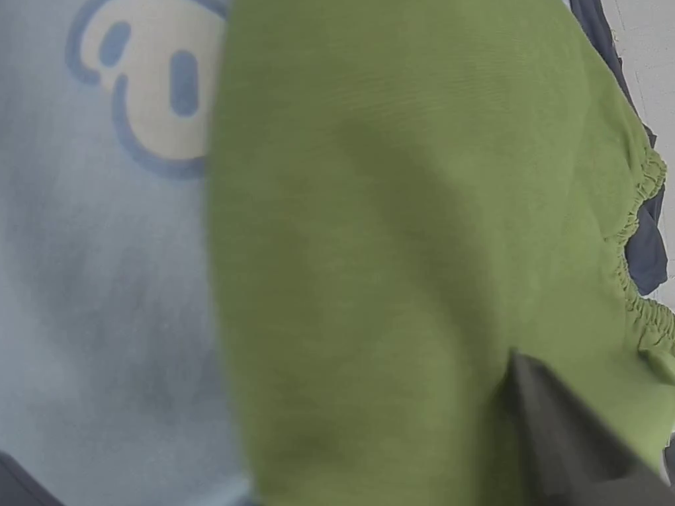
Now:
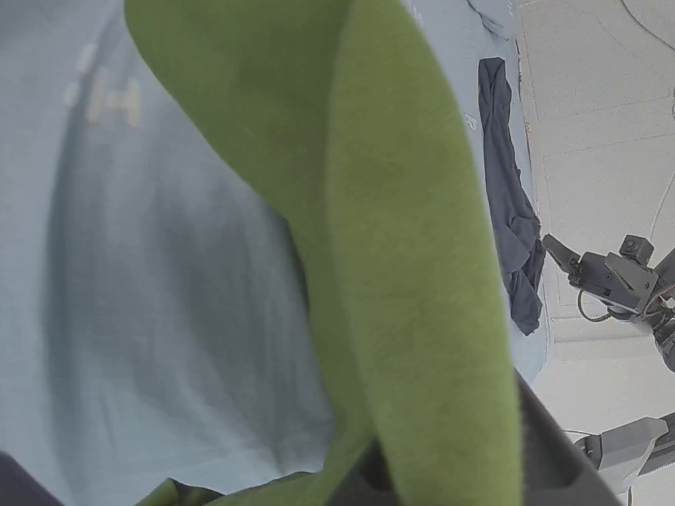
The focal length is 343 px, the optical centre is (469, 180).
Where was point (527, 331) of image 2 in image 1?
[649, 287]
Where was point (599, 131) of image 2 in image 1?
out of view
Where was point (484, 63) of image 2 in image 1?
out of view
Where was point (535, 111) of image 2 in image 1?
[621, 19]
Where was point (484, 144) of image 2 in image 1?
[572, 9]
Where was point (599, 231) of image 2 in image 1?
out of view
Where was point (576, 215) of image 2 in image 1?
out of view
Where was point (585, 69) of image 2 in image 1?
out of view
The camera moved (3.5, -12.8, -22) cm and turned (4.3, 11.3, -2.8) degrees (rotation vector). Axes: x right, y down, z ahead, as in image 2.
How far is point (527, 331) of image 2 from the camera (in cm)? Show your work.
Same point in image 1: (649, 287)
Lens distortion: too large to triangulate
Estimated depth ≈ 71.1 cm
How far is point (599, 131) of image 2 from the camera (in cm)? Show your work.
Same point in image 1: out of view, so can't triangulate
Estimated depth ≈ 110.6 cm
